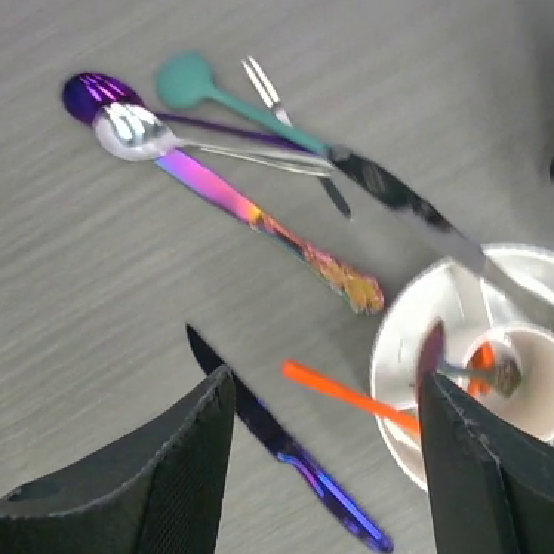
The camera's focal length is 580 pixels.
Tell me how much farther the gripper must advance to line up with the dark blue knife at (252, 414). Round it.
about 5 in

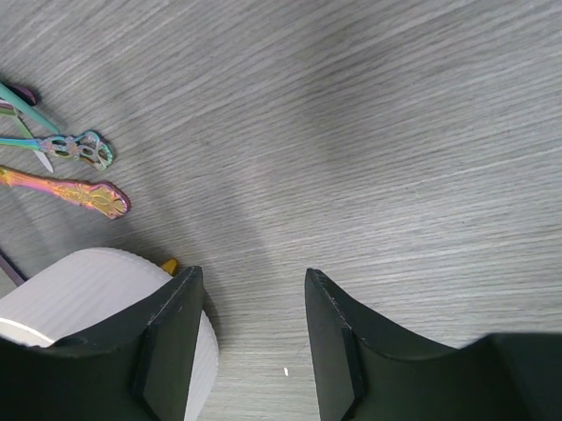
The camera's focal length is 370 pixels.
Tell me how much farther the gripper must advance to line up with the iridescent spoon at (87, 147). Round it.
about 4 in

